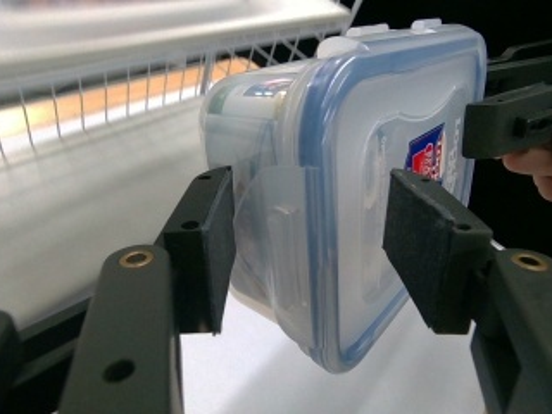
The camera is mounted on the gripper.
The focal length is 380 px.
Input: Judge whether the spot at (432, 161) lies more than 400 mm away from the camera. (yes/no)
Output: no
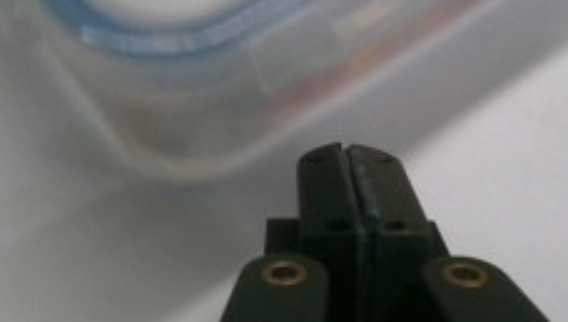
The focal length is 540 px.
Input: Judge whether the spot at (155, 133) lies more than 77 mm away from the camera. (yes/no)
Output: yes
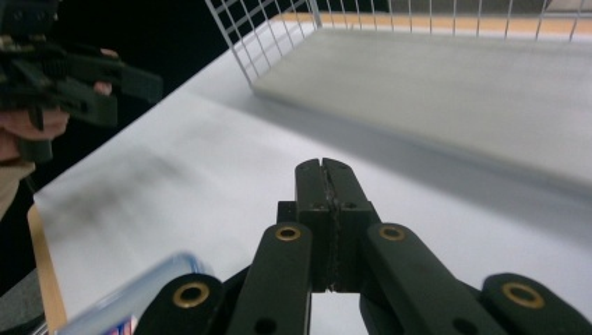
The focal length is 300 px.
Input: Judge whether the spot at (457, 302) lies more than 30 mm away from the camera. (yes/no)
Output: yes
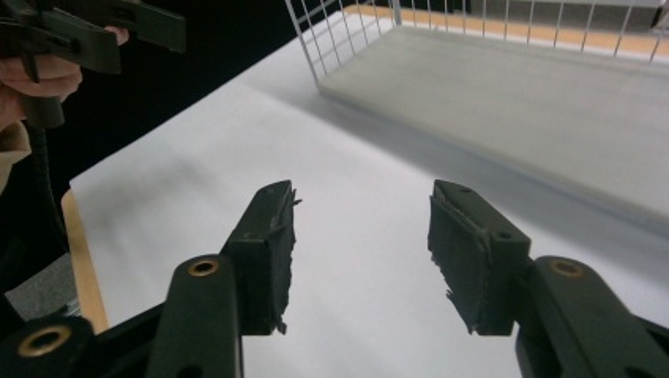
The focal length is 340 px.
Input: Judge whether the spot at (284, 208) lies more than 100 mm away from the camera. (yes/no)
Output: no
